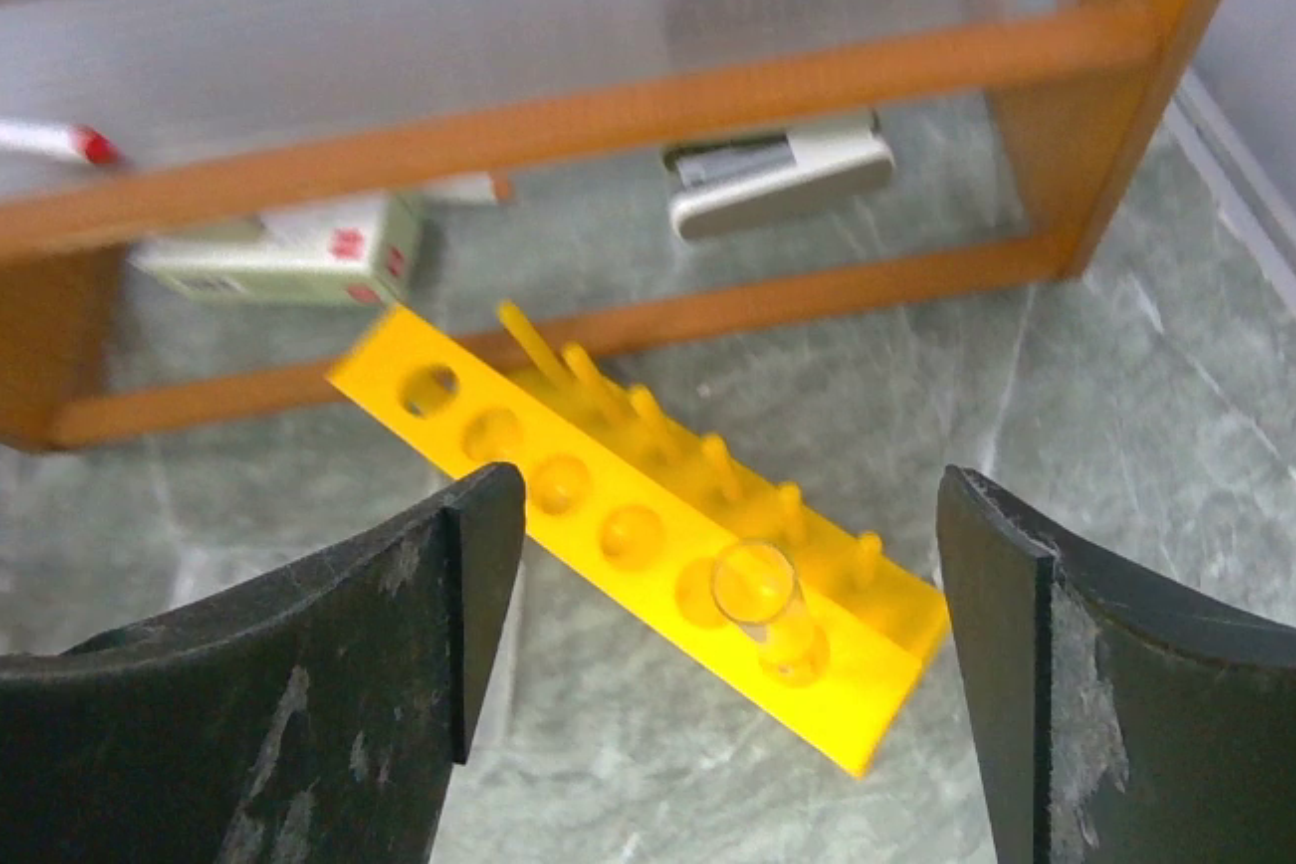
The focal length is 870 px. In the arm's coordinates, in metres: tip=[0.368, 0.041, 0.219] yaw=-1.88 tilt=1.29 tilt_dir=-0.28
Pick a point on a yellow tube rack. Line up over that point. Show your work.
Yellow tube rack: pixel (644, 496)
Going straight down, the gripper lands at: (775, 603)
Error right in the picture ≈ -0.044 m
Error up in the picture ≈ 0.037 m
Picture right, in the arm's axes = (cos(yaw), sin(yaw)) = (cos(-1.88), sin(-1.88)) = (-0.304, -0.953)
Picture up, in the arm's axes = (-sin(yaw), cos(yaw)) = (0.953, -0.304)
Move = error right * picture right + error up * picture up = -0.044 * (-0.304, -0.953) + 0.037 * (0.953, -0.304) = (0.049, 0.031) m
Goal = tip + move = (0.368, 0.041) + (0.049, 0.031) = (0.417, 0.072) m
Length of the move = sqrt(0.049^2 + 0.031^2) = 0.058 m
Lined up before the move (within 0.02 m)? 0.058 >= 0.02, so no
